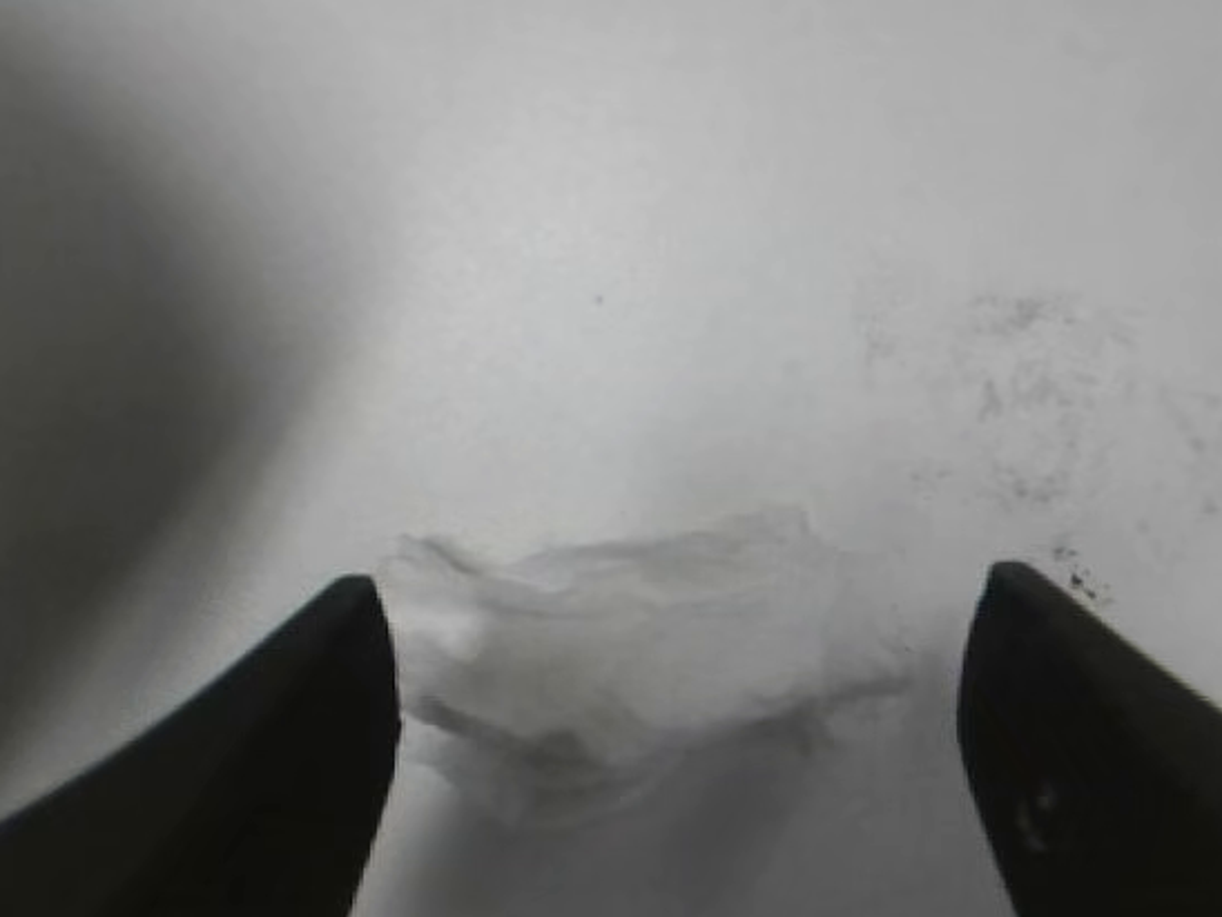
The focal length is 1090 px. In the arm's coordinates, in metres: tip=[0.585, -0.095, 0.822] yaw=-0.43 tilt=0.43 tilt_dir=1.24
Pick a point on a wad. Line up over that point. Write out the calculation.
Wad: at (625, 654)
Going straight down, the gripper lands at: (692, 607)
Offset right in the picture ≈ -0.010 m
Offset up in the picture ≈ -0.007 m
Picture right, in the arm's axes = (cos(yaw), sin(yaw)) = (cos(-0.43), sin(-0.43)) = (0.909, -0.417)
Picture up, in the arm's axes = (-sin(yaw), cos(yaw)) = (0.417, 0.909)
Move = offset right × picture right + offset up × picture up = -0.010 × (0.909, -0.417) + (-0.007) × (0.417, 0.909) = (-0.012, -0.002) m
New position = tip + move = (0.585, -0.095) + (-0.012, -0.002) = (0.573, -0.097) m
Length of the move = √((-0.012)² + (-0.002)²) = 0.012 m
Lined up before moving (within 0.02 m)? 0.012 < 0.02, so yes
